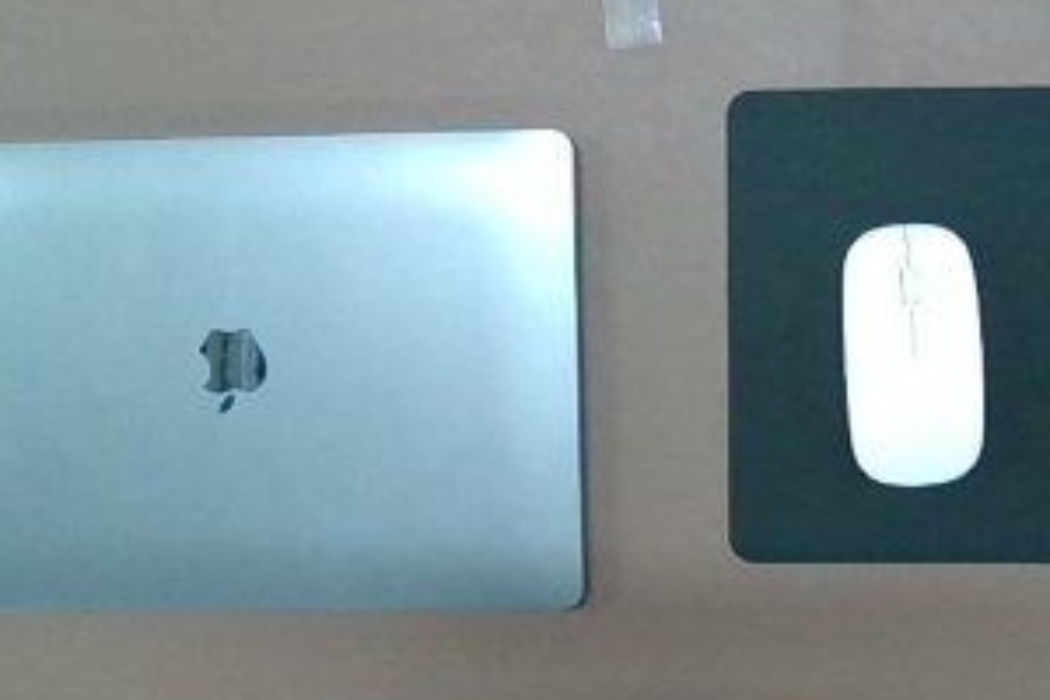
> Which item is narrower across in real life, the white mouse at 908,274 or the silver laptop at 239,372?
white mouse
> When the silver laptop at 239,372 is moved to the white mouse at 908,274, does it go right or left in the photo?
right
